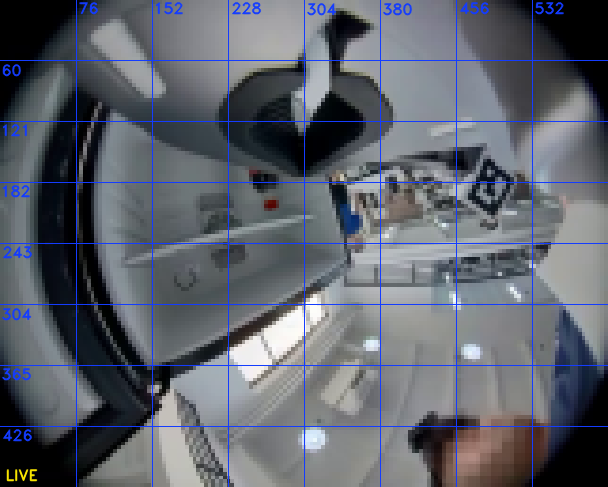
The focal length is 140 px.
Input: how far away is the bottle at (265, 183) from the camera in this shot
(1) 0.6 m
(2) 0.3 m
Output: 2
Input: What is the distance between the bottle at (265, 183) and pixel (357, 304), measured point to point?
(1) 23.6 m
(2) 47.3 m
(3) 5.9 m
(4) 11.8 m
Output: 3
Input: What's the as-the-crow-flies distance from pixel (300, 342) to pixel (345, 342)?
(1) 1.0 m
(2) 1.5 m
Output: 2
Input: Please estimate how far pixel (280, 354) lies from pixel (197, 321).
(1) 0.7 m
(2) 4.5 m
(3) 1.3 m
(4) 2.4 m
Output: 2
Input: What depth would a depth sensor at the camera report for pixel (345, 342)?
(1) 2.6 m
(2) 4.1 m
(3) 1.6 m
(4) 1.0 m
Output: 2
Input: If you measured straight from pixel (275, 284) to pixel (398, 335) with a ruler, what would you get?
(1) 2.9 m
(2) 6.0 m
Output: 2
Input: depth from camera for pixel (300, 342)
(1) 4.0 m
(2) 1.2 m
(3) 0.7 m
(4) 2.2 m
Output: 1
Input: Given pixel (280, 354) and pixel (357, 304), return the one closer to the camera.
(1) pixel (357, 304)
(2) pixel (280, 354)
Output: 2
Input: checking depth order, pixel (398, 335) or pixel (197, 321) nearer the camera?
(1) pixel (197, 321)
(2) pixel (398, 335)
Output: 1
